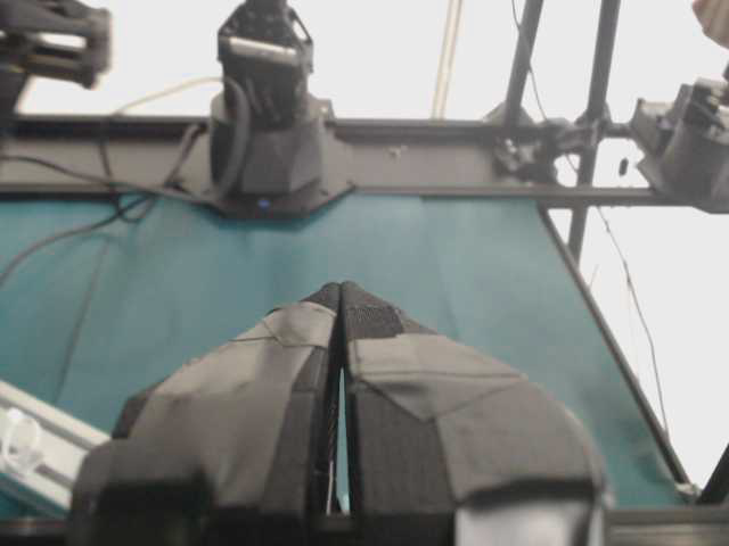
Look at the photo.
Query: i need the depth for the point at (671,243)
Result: 799 millimeters
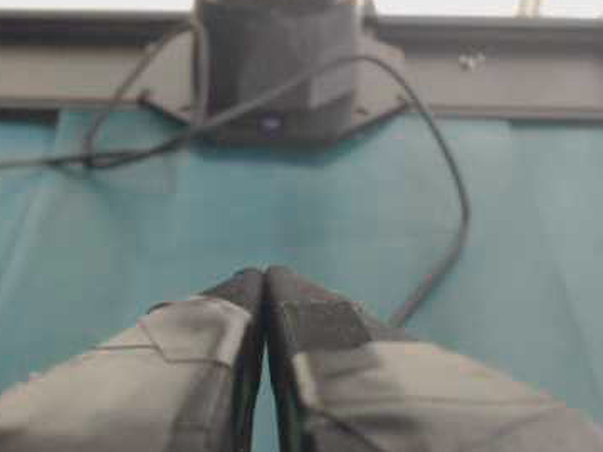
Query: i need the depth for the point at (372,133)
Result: 788 millimeters
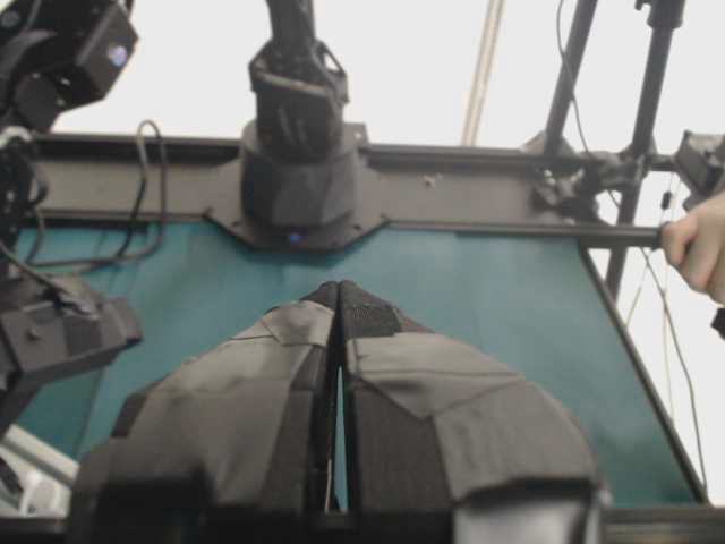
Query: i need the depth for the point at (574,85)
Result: 881 millimeters
